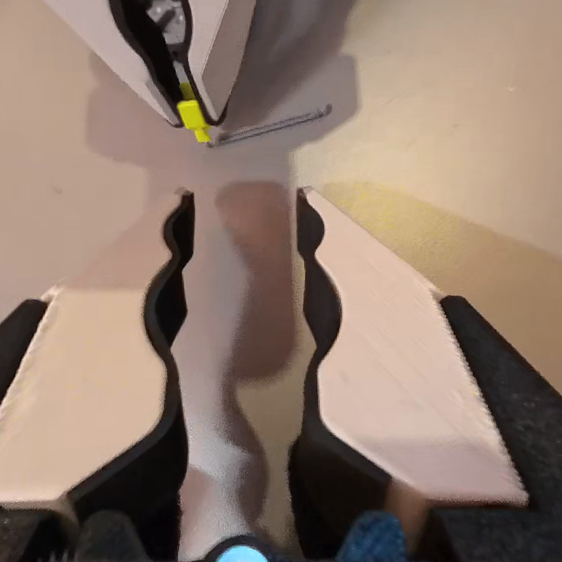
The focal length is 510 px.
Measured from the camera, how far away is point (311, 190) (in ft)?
0.450

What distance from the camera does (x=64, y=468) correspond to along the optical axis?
0.066 metres

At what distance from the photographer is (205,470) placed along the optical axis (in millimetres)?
156

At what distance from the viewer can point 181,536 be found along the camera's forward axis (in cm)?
15.5

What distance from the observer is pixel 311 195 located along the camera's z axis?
0.422ft

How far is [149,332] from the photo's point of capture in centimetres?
8.6

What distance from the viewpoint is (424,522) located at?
2.59 inches

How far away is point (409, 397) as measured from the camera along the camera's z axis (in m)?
0.077
